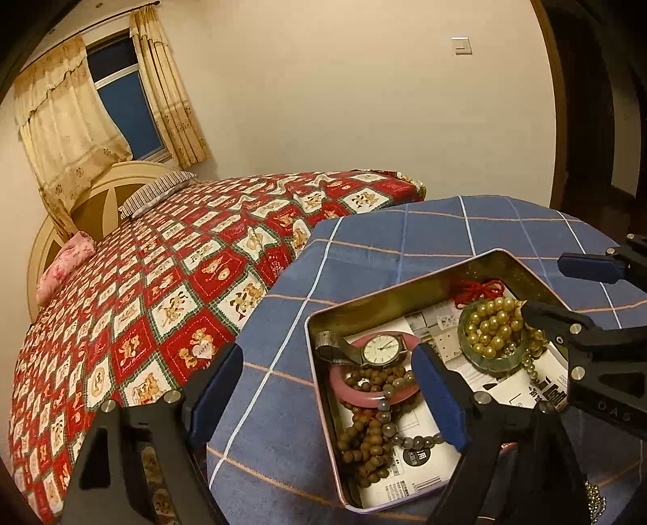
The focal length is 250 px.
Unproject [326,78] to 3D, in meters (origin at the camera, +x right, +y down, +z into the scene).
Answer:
(-0.002, -1.281, 1.219)

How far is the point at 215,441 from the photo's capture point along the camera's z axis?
0.519 ft

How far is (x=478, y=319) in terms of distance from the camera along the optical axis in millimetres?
178

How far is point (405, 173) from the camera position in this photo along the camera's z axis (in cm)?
138.1

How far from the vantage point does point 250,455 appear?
0.147 meters

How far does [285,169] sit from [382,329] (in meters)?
2.124

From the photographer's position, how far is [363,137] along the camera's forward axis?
4.560 feet

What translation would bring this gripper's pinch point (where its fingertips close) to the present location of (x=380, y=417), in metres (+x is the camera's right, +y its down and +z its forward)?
(0.034, 0.052, 0.004)

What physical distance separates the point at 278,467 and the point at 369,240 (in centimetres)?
27.1

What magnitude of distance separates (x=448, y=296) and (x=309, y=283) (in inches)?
6.04

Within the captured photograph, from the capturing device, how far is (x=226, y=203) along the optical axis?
724mm

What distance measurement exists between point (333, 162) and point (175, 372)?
68.52 inches

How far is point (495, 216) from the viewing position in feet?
1.013

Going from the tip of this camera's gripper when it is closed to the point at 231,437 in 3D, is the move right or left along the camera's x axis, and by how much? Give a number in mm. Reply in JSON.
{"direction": "left", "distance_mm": 76}

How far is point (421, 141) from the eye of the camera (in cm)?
117.5

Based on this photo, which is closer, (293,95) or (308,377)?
(308,377)

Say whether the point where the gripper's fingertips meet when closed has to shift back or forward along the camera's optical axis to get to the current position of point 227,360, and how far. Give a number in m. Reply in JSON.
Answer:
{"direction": "back", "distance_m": 0.038}

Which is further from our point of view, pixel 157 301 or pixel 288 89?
pixel 288 89

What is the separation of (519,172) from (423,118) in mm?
587

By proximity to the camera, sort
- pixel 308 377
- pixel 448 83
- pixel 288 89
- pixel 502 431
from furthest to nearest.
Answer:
pixel 288 89, pixel 448 83, pixel 308 377, pixel 502 431

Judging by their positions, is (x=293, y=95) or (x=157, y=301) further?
(x=293, y=95)

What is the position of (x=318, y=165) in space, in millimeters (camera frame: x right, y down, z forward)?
(-61, -875, 1790)

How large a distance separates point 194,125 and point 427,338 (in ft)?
7.588

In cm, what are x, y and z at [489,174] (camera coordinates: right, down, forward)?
(86.5, -55.1, 103.2)

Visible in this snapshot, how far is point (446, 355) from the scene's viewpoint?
0.184 metres

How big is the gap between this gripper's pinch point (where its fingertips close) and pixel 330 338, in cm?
5.3

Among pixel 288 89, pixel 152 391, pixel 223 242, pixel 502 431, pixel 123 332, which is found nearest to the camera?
pixel 502 431
